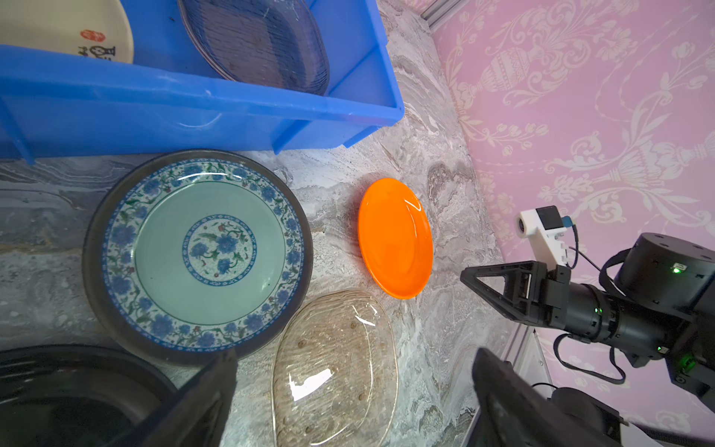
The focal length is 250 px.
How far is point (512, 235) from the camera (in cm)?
64.3
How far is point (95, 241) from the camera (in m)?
0.146
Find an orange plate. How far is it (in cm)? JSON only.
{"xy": [393, 225], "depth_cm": 35.1}
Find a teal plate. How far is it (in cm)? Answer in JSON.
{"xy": [197, 256], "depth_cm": 18.9}
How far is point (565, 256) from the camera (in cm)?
31.6
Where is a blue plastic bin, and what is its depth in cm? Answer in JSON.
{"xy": [182, 104], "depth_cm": 12.3}
